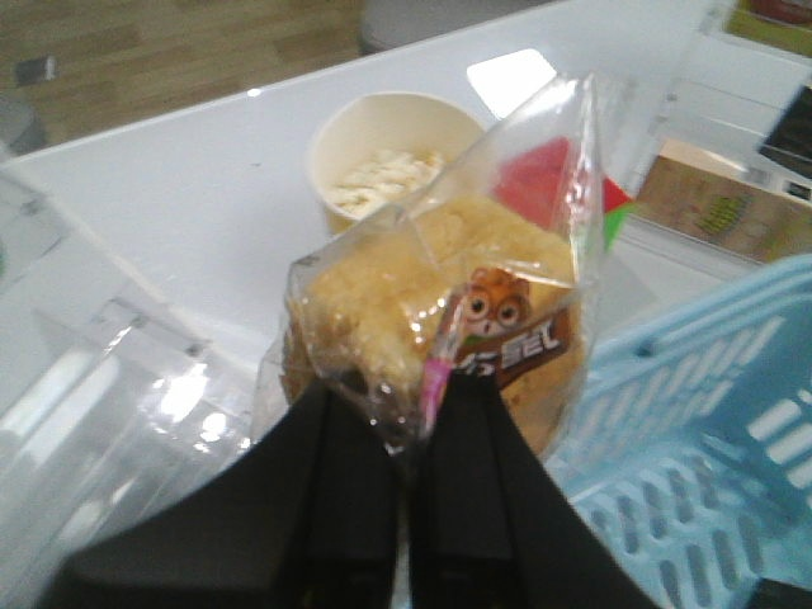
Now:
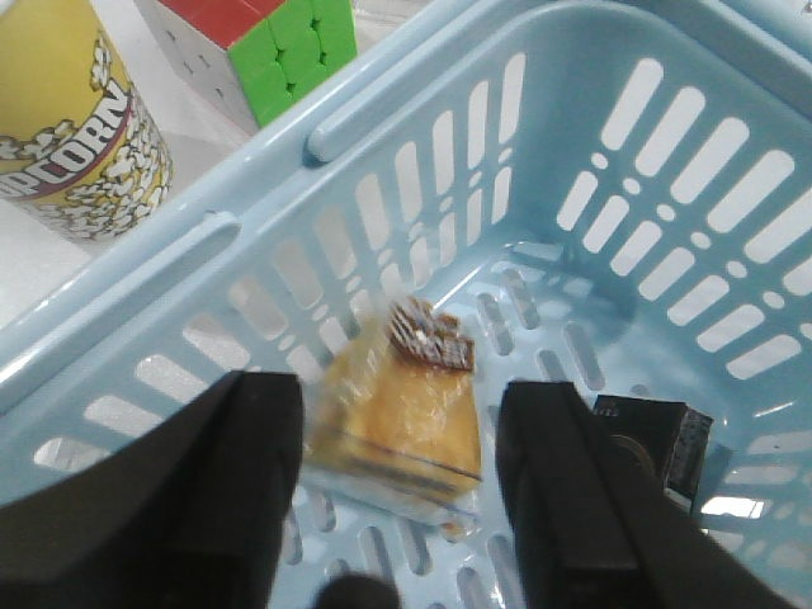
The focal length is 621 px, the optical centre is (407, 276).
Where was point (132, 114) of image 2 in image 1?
hidden
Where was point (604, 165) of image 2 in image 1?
[808, 400]
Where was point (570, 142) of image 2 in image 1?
[784, 378]
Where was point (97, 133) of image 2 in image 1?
hidden
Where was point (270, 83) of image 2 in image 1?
hidden
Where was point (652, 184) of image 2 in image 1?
out of view
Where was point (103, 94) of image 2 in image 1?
hidden
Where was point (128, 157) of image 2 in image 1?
hidden
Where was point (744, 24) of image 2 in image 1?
out of view
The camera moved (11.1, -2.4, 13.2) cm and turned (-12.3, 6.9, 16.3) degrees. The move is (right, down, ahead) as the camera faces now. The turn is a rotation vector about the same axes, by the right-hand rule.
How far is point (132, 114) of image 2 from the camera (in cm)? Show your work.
Match in image 1: hidden, so can't triangulate
Depth by eye: about 33.6 cm
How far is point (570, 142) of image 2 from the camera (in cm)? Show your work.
Match in image 1: (784, 378)
Lens distortion: small
Without the rotation = (784, 378) rotated by (12.3, -6.9, -16.3) degrees = (685, 150)
Parallax in x = 685 - 570 = 115 px
Pixels from centre = 685 - 407 = 278 px
Depth = (focal length * move right - pixels from centre * move ahead) / parallax = (621 * 11.1 - 278 * 13.2) / 115 = (6893.1 - 3669.6) / 115 = 3223.5 / 115 = 28.0 cm
